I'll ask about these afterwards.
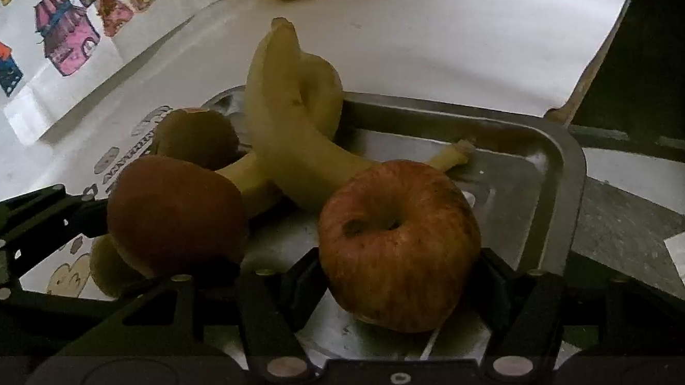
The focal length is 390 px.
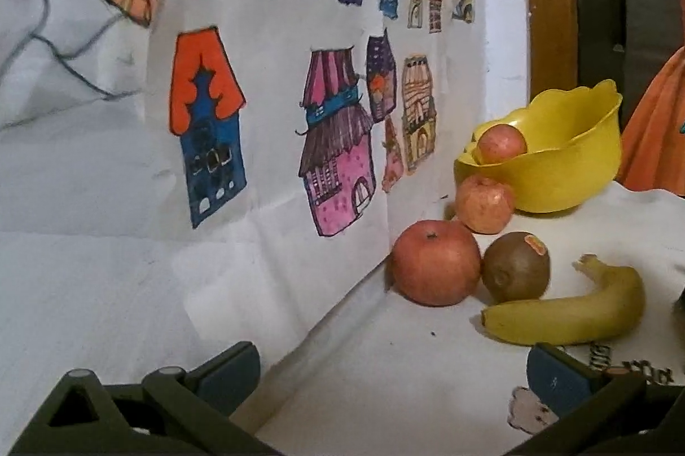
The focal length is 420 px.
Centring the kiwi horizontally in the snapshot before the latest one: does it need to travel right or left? right
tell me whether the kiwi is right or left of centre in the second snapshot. right
